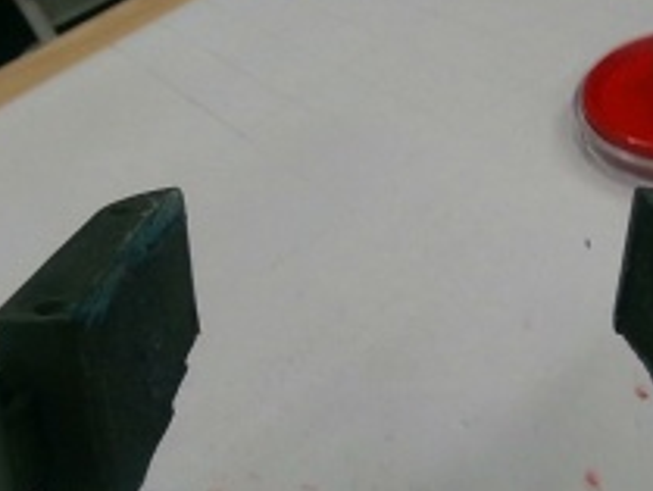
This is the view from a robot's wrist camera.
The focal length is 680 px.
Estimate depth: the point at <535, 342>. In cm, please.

approximately 19.7 centimetres

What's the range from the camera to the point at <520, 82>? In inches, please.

approximately 11.3 inches

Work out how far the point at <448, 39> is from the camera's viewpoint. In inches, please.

approximately 12.8 inches

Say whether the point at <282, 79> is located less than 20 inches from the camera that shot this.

yes

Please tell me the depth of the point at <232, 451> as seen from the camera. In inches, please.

approximately 7.8 inches

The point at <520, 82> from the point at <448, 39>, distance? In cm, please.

approximately 5.5 centimetres

